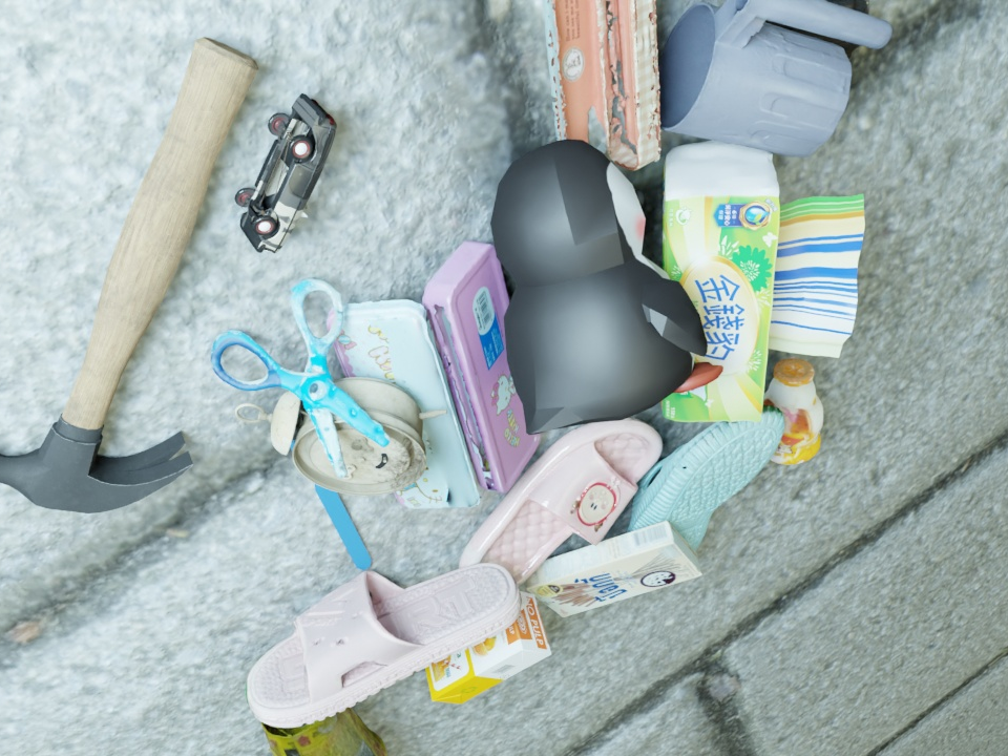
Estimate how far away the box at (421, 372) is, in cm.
72.2
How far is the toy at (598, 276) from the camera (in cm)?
65.0
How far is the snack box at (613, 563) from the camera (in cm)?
91.7
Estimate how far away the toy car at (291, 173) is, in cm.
57.5
